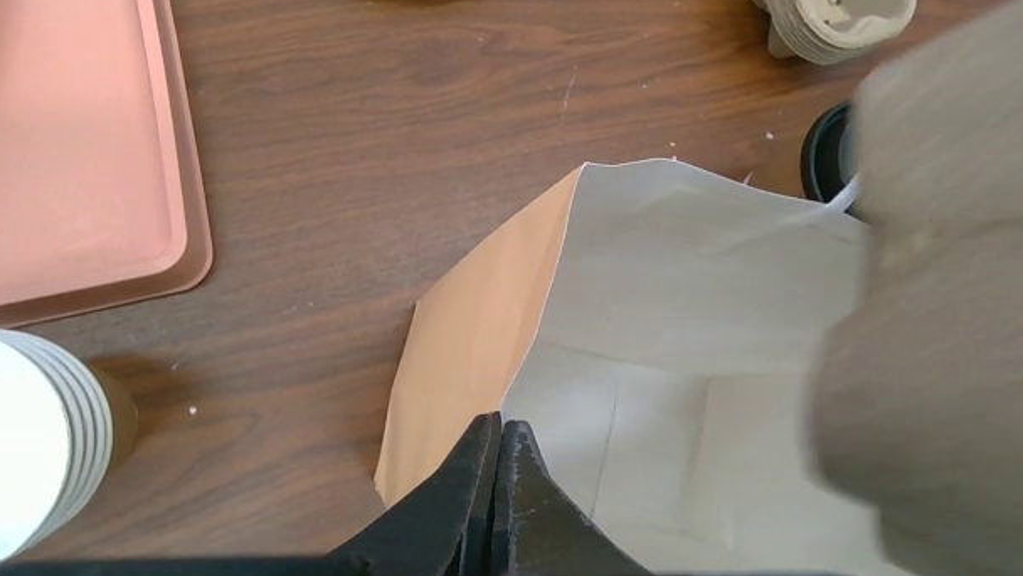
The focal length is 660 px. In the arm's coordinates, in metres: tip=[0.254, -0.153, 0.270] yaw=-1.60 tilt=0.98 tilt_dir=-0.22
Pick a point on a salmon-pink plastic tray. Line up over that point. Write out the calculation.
Salmon-pink plastic tray: at (100, 224)
Where the gripper would land: (400, 407)
Offset right in the image ≈ -0.159 m
Offset up in the image ≈ 0.093 m
Image right, in the arm's axes = (cos(yaw), sin(yaw)) = (cos(-1.60), sin(-1.60)) = (-0.029, -1.000)
Image up, in the arm's axes = (-sin(yaw), cos(yaw)) = (1.000, -0.029)
Move = offset right × image right + offset up × image up = -0.159 × (-0.029, -1.000) + 0.093 × (1.000, -0.029) = (0.098, 0.156) m
Goal = tip + move = (0.254, -0.153) + (0.098, 0.156) = (0.352, 0.003) m
Distance to move = √(0.098² + 0.156²) = 0.184 m
Lined up before moving (within 0.02 m)? 0.184 ≥ 0.02, so no
